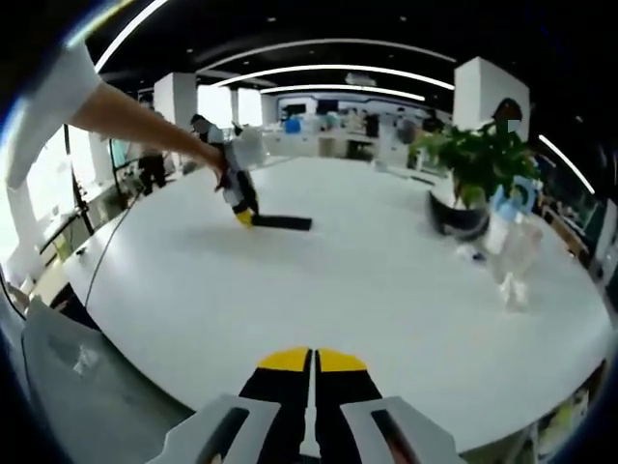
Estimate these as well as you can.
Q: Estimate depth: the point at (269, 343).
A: About 0.7 ft.
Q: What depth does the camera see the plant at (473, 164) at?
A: About 1.1 ft.
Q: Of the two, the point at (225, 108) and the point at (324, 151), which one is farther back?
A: The point at (225, 108).
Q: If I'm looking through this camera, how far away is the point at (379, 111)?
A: About 14.9 ft.
